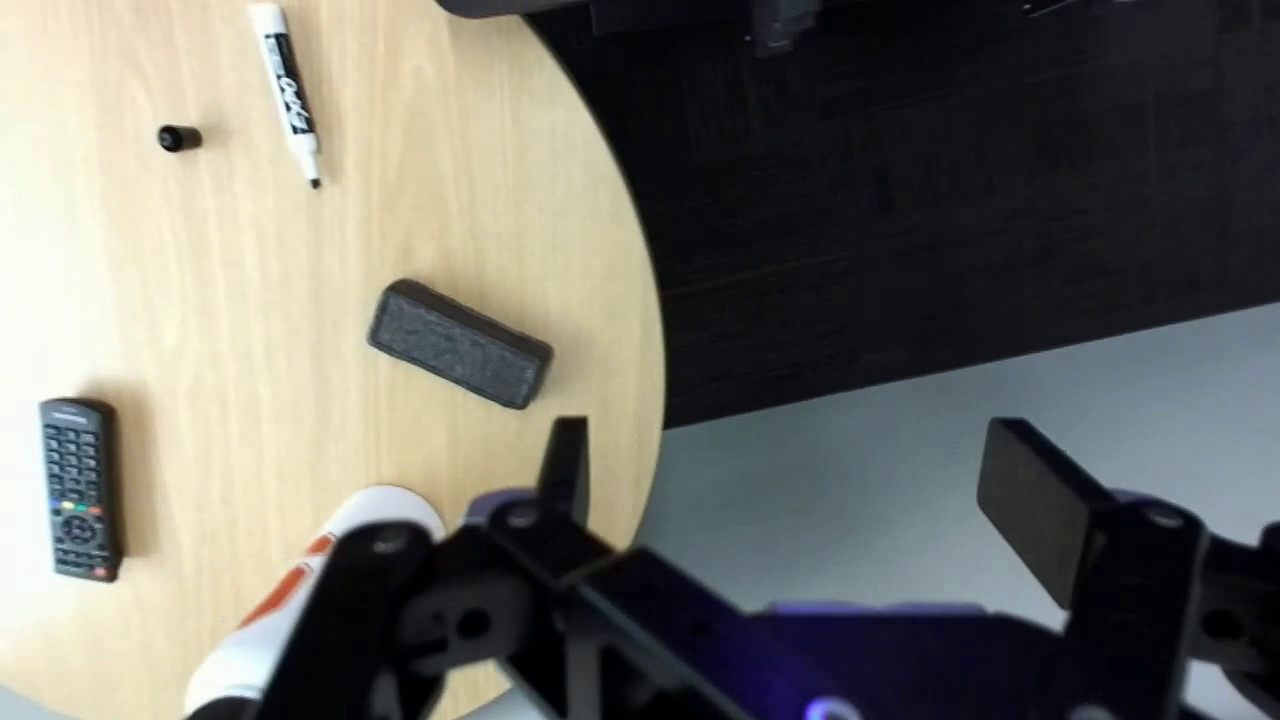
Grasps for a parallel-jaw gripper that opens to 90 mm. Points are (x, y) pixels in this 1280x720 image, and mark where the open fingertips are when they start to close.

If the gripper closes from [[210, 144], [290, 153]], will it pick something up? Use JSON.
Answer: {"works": false, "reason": "misses"}

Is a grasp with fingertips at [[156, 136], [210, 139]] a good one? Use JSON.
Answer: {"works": true}

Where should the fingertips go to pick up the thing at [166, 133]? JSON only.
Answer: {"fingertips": [[143, 134], [223, 140]]}

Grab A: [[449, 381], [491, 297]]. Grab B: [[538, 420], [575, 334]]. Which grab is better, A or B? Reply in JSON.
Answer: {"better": "A", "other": "slips"}

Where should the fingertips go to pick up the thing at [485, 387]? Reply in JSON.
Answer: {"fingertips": [[436, 381], [478, 284]]}

